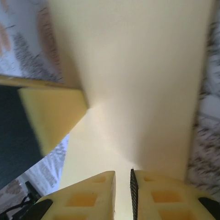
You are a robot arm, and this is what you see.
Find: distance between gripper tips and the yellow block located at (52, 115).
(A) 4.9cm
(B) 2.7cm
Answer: (A) 4.9cm
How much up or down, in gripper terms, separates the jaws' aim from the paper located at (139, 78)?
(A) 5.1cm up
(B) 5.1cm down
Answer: (A) 5.1cm up
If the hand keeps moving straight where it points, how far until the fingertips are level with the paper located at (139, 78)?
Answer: 0.6cm
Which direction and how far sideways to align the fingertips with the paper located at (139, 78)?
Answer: 0.6cm right
